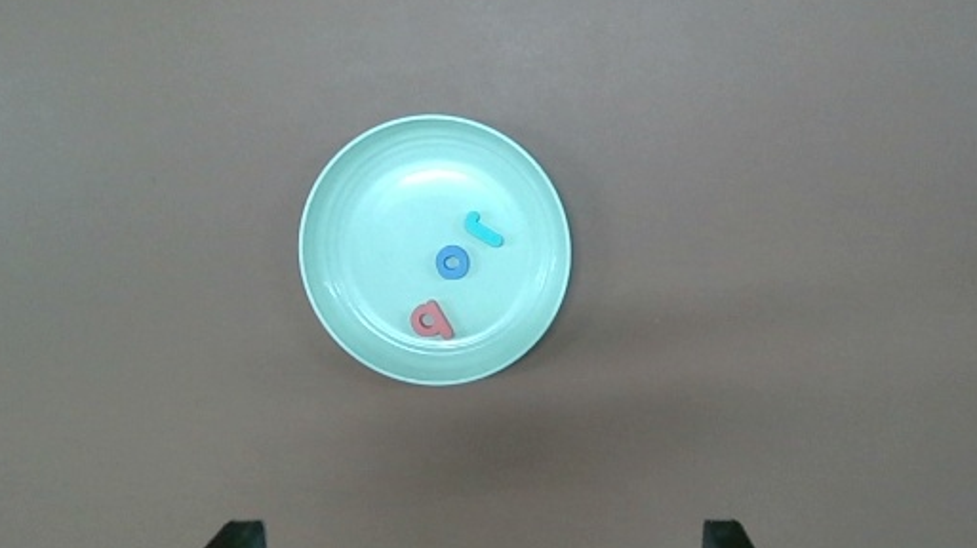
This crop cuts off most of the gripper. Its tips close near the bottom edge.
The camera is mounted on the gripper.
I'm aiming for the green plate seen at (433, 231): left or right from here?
Left

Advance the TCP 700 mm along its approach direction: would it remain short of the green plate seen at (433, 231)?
No

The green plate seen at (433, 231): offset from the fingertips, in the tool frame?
66 mm left, 48 mm up and 396 mm forward

